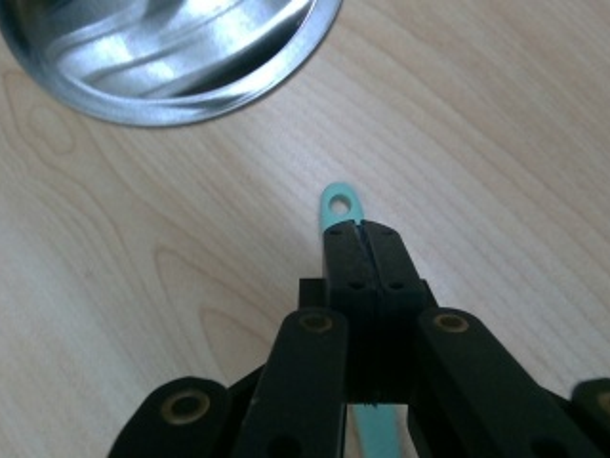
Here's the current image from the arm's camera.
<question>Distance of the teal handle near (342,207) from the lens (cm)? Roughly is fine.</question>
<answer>The camera is 15 centimeters from the teal handle near (342,207).</answer>
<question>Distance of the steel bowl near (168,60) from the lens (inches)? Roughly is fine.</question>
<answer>The depth is 6 inches.</answer>
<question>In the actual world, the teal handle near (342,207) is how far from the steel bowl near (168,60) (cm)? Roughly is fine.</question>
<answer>About 9 centimeters, straight-line.</answer>
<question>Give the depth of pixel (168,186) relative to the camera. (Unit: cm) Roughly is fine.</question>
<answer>I'd estimate 16 centimeters.</answer>
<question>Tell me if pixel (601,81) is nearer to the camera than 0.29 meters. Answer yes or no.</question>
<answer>yes</answer>
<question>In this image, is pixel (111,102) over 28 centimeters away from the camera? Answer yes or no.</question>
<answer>no</answer>
